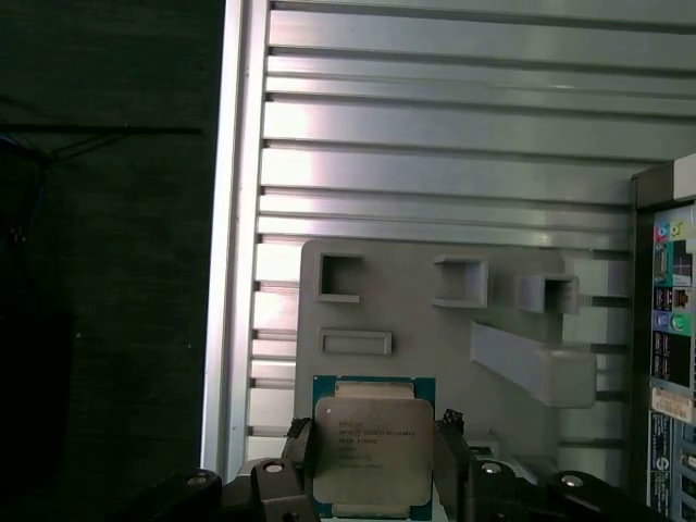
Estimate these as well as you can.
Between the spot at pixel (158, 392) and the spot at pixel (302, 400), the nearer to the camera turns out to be the spot at pixel (302, 400).
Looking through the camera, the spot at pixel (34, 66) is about 120cm away.
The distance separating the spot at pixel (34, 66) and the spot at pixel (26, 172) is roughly 32cm.
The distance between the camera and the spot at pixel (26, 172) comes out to 114cm.
